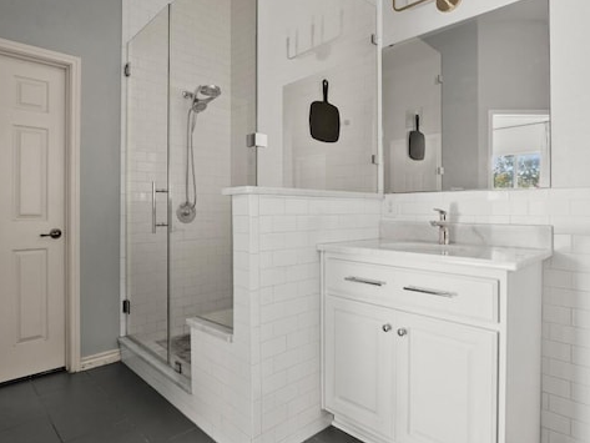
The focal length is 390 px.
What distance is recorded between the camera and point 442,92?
210cm

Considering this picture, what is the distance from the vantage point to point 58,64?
2.44 meters

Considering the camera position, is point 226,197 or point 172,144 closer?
point 226,197

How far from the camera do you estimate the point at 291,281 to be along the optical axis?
5.79 ft

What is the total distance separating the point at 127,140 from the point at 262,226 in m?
1.64

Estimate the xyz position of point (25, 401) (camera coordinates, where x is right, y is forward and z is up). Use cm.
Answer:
(-151, 212, -100)

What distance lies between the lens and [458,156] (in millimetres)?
2030

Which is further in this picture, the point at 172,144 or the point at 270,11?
the point at 172,144

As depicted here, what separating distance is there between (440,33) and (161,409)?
2506mm

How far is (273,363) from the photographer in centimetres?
169

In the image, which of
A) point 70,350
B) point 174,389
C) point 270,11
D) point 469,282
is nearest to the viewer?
point 469,282

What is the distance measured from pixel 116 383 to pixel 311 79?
2.13 metres

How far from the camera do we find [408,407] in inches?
62.8

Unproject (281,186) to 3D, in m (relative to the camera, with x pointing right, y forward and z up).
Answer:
(-0.07, 1.81, 0.16)

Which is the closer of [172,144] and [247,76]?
[247,76]

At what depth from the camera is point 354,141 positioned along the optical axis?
2.27 metres

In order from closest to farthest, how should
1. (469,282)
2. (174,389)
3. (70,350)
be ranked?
(469,282)
(174,389)
(70,350)

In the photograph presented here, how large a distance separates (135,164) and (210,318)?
4.47 ft

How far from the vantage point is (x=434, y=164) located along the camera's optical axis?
2134mm

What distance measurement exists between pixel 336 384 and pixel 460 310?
2.38 ft

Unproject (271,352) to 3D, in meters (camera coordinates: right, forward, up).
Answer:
(-0.11, 1.68, -0.56)

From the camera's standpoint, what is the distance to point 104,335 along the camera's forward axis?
8.73 ft

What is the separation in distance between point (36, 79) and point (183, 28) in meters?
1.08
